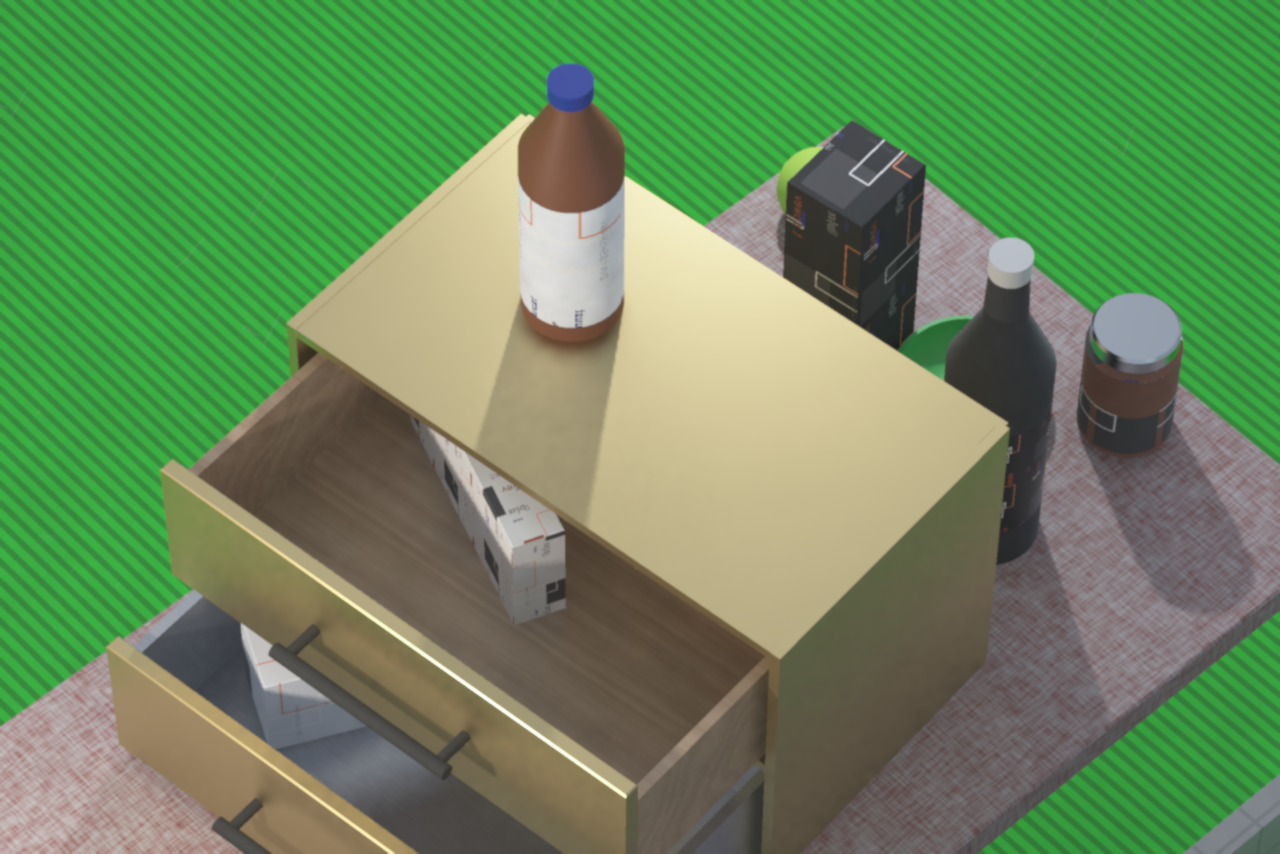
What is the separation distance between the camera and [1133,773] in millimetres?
4299

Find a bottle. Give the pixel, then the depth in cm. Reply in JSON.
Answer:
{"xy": [571, 212], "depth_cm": 332.9}

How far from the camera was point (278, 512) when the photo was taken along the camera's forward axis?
350.7cm

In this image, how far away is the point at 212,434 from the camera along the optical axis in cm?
451.0

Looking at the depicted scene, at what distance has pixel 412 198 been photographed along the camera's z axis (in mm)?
4673

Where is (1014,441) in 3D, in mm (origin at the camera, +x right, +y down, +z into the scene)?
(257, 10, 3542)

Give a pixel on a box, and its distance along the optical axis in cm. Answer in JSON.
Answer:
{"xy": [858, 232], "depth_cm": 358.5}

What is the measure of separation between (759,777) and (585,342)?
31.1 centimetres

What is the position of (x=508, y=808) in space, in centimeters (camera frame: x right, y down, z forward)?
(-8.5, 24.8, 335.6)

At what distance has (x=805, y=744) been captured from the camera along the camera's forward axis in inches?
133.94

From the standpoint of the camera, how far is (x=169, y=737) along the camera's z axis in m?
3.482

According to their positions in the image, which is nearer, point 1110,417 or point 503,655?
point 503,655

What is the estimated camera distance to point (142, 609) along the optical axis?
4.396m

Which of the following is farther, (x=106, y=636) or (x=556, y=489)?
(x=106, y=636)

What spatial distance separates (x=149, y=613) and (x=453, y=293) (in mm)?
1009

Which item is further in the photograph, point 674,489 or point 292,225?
point 292,225

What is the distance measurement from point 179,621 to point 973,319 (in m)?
0.576

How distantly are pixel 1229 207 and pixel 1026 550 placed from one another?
108.0cm

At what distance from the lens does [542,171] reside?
10.864ft
